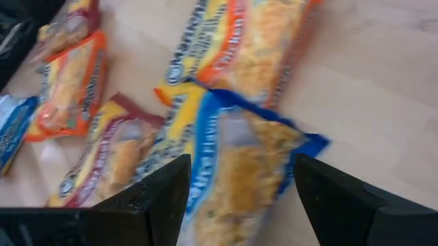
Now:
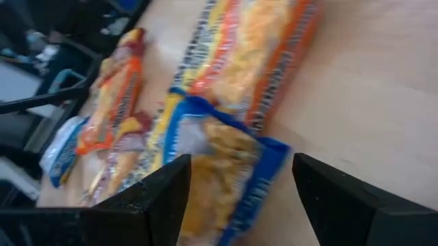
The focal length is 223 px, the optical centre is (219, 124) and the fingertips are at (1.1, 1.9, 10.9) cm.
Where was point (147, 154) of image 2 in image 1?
[171, 144]
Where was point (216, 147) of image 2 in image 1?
[262, 140]
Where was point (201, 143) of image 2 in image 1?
[246, 135]
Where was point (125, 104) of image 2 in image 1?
[94, 86]
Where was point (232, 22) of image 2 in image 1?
[238, 16]
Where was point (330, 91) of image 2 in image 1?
[328, 86]
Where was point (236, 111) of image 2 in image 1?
[256, 102]
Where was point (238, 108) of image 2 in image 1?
[257, 101]
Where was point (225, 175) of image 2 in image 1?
[269, 162]
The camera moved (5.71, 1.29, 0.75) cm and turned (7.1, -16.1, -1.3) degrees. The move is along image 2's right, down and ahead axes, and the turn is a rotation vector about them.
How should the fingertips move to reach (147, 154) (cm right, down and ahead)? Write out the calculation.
Match in image 1: (171, 144)
Lens distortion: small
Corrected for the turn = (171, 144) rotated by (-7.1, 16.1, 1.3) degrees = (233, 171)
Shift in x = 233 − 147 = 86 px
Pixels from centre = 233 − 219 = 14 px
Depth = (focal length × move right − pixels from centre × move ahead) ÷ shift = (223 × 5.71 − 14 × 0.75) ÷ 86 = (1273.33 − 10.5) ÷ 86 = 1262.83 ÷ 86 = 14.7 cm
Right of the camera = (x − centre x) × depth ÷ focal length = (147 − 219) × 14.7 ÷ 223 = -4.7 cm
Down from the camera = (y − centre y) × depth ÷ focal length = (154 − 124) × 14.7 ÷ 223 = 2.0 cm
Offset = (right, down, depth) − fingertips = (-4.7, 2.0, 14.7) − (1.1, 1.9, 10.9) = (-5.8, 0.1, 3.8) cm
Between the fingers? no
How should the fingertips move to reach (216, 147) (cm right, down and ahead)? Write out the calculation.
Match in image 1: (262, 140)
Lens distortion: small
Corrected for the turn = (262, 140) rotated by (-7.1, 16.1, 1.3) degrees = (334, 173)
Shift in x = 334 − 216 = 118 px
Pixels from centre = 334 − 219 = 115 px
Depth = (focal length × move right − pixels from centre × move ahead) ÷ shift = (223 × 5.71 − 115 × 0.75) ÷ 118 = (1273.33 − 86.25) ÷ 118 = 1187.08 ÷ 118 = 10.1 cm
Right of the camera = (x − centre x) × depth ÷ focal length = (216 − 219) × 10.1 ÷ 223 = -0.1 cm
Down from the camera = (y − centre y) × depth ÷ focal length = (147 − 124) × 10.1 ÷ 223 = 1.0 cm
Offset = (right, down, depth) − fingertips = (-0.1, 1.0, 10.1) − (1.1, 1.9, 10.9) = (-1.2, -0.9, -0.8) cm
Between the fingers? maybe
